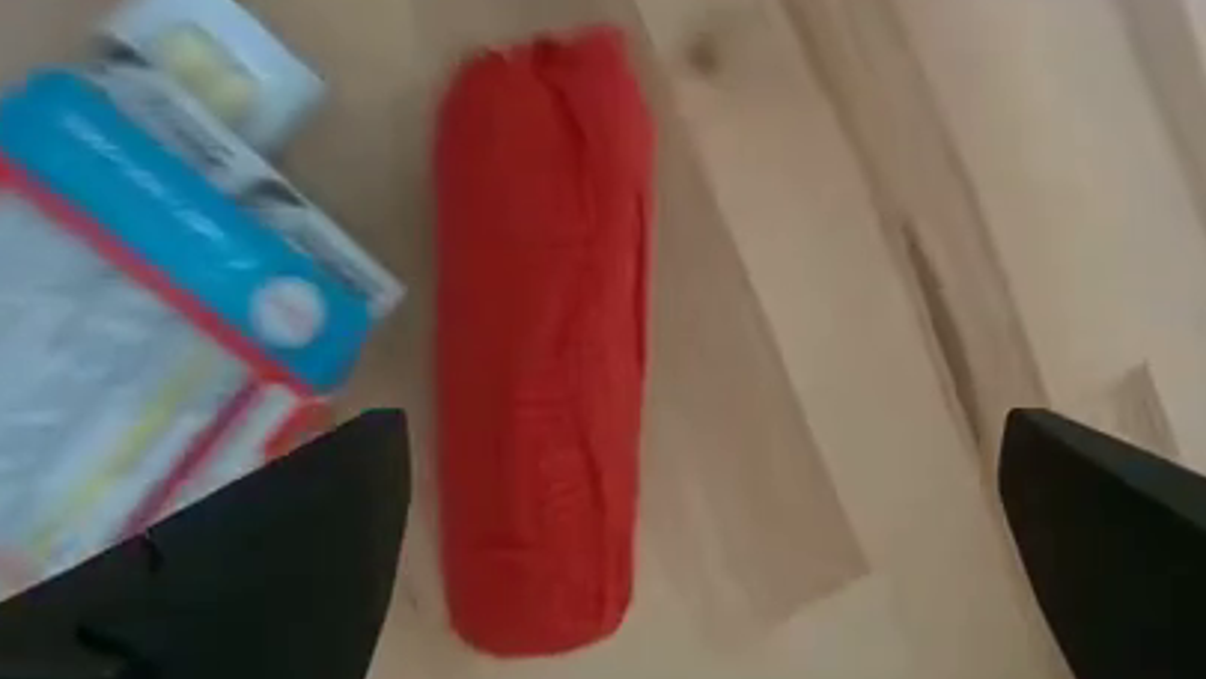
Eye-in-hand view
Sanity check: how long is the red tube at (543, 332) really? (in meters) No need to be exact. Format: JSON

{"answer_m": 0.12}

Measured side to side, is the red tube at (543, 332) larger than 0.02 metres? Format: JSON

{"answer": true}

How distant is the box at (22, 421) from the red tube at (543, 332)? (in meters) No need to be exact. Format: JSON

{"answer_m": 0.09}

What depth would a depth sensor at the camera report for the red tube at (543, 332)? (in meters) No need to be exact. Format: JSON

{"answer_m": 0.18}

